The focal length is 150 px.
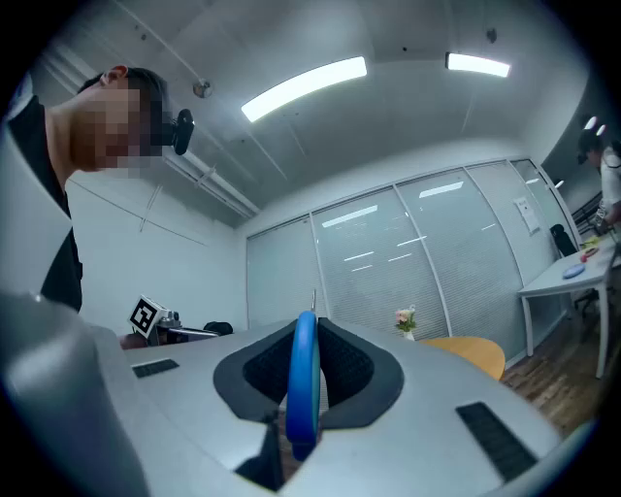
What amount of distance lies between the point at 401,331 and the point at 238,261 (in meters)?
2.229

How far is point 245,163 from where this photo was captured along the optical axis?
218.1 cm

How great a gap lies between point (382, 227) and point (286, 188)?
4.970 feet

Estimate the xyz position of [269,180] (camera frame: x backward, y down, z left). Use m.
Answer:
(-2.398, -1.195, 0.743)

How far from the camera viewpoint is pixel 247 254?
2062 millimetres

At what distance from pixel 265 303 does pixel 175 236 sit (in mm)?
1350

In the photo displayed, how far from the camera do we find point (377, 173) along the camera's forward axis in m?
1.683

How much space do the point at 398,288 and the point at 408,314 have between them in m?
0.543

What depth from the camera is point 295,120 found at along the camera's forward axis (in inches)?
70.20

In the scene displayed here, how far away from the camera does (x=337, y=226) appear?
168.4cm

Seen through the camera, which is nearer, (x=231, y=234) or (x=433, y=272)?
(x=433, y=272)

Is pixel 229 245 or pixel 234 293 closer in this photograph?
pixel 234 293

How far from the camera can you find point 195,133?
146.0cm

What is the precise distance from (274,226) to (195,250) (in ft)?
3.540

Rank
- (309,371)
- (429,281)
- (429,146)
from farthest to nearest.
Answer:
(429,146) → (429,281) → (309,371)

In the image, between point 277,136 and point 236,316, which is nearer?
point 236,316

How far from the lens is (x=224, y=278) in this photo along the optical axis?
182.1cm

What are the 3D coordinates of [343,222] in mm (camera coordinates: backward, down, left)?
(-1666, -290, -379)

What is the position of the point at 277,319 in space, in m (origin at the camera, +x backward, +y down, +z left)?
(-1.582, 0.840, 0.400)

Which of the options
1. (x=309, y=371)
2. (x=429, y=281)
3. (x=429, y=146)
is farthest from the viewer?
(x=429, y=146)

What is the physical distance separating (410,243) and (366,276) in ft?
1.860

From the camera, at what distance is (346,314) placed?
1.350m

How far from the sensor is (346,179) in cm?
182.4
